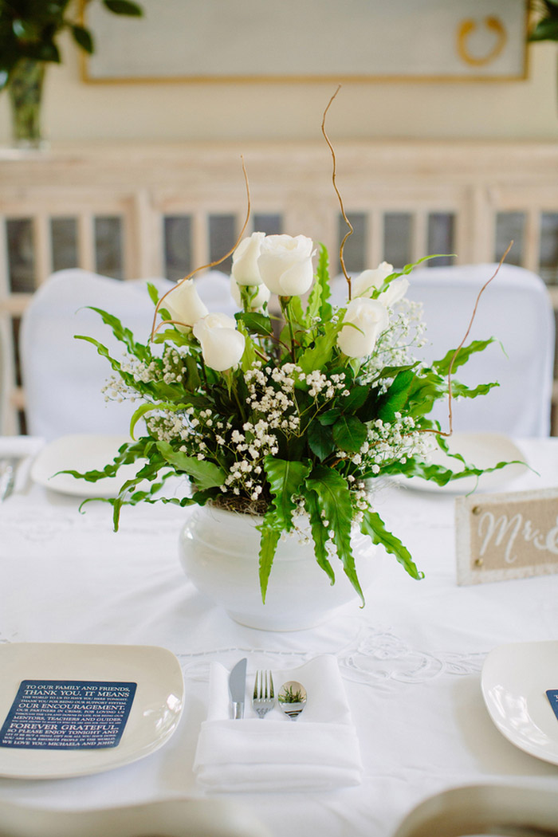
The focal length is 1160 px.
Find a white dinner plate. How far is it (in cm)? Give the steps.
Position in the image: (477, 457)
Edge pixels: (398, 480), (524, 454)
Size in pixels = sqrt((524 - 398)^2 + (480 - 454)^2) = 129 px
Actual size: about 24.0 cm
Distance = focal length * actual size / size in pixels = 1160 * 24.0 / 129 = 215.8 cm
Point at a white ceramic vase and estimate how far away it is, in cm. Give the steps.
Position in the image: (289, 575)
Edge pixels: (181, 549), (356, 595)
Size in pixels = sqrt((356 - 181)^2 + (595 - 549)^2) = 181 px
Actual size: about 23.9 cm
Distance = focal length * actual size / size in pixels = 1160 * 23.9 / 181 = 153.2 cm
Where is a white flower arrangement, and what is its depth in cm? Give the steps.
Position in the image: (287, 400)
Edge pixels: (106, 387), (488, 390)
Size in pixels = sqrt((488 - 106)^2 + (390 - 387)^2) = 382 px
Actual size: about 49.6 cm
Distance = focal length * actual size / size in pixels = 1160 * 49.6 / 382 = 150.6 cm
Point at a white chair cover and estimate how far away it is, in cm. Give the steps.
Position in the image: (79, 361)
Edge pixels: (27, 428), (214, 270)
Size in pixels = sqrt((214 - 27)^2 + (428 - 270)^2) = 245 px
Actual size: about 55.3 cm
Distance = focal length * actual size / size in pixels = 1160 * 55.3 / 245 = 261.8 cm
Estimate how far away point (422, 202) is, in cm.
357.9
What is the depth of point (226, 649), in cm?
154.0
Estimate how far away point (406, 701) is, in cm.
143.8
